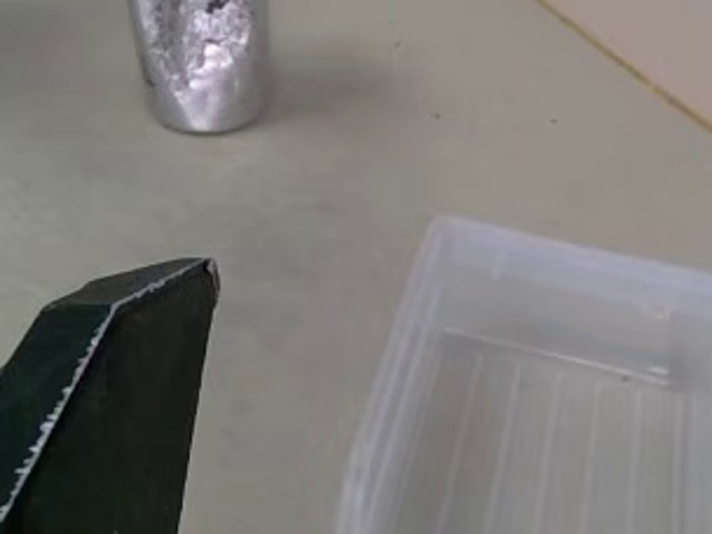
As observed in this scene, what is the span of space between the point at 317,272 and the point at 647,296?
0.11m

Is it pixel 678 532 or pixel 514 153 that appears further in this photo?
pixel 514 153

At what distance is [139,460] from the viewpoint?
8.0cm

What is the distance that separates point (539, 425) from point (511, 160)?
0.401ft

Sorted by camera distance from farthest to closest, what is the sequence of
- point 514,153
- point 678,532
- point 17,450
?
point 514,153 > point 678,532 > point 17,450

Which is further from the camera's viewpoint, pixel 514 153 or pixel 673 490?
pixel 514 153

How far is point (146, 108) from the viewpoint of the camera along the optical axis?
1.247ft

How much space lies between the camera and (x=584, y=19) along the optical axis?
1.454 feet

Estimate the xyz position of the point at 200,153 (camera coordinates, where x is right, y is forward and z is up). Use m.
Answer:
(-0.060, 0.364, 0.045)

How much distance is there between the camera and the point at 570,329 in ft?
1.02

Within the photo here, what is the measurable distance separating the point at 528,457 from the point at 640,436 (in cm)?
3.8

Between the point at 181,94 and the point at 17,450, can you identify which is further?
the point at 181,94

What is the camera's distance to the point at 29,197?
0.34m

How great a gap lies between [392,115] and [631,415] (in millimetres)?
161

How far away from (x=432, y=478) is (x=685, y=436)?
8.2 centimetres

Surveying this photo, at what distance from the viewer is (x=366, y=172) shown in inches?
14.21

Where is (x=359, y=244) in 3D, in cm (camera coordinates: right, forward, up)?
(0.2, 33.5, 0.9)

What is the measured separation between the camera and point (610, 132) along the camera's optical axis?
386 mm

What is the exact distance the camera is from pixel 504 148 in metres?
0.38

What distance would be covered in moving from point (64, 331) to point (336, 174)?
288 millimetres

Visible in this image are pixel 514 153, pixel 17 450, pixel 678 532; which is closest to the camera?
pixel 17 450

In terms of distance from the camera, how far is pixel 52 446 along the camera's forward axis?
65mm

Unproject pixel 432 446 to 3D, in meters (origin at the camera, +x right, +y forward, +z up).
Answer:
(0.023, 0.282, -0.053)
